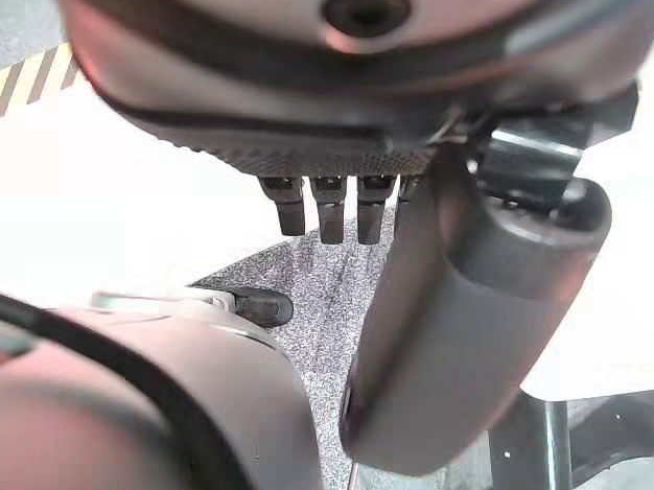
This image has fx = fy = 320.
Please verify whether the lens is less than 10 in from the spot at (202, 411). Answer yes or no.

yes

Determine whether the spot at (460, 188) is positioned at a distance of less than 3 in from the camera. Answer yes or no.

yes

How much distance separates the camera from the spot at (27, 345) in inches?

4

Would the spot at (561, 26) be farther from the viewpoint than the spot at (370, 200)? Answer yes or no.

no

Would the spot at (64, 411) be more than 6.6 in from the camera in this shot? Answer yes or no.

no

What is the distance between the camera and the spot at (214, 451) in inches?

4

